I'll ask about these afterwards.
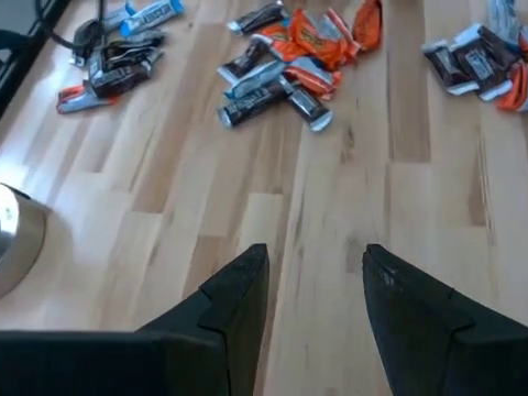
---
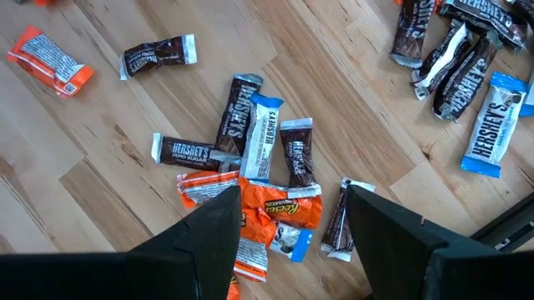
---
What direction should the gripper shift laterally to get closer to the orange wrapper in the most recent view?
left
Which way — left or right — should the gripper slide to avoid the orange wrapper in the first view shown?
left
